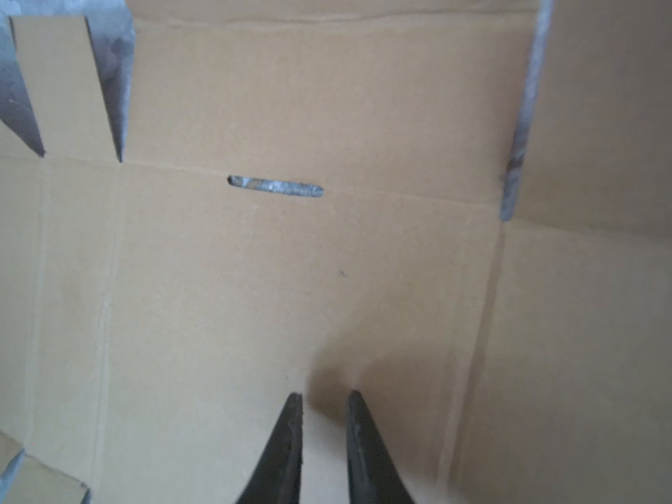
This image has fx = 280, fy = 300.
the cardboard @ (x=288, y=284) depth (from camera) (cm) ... 11
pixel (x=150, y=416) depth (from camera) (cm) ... 12
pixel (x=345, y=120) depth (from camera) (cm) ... 10
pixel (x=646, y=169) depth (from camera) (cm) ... 8
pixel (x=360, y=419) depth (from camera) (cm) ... 8
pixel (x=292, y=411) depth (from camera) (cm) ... 8
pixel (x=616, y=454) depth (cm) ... 8
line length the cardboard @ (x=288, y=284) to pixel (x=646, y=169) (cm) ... 11
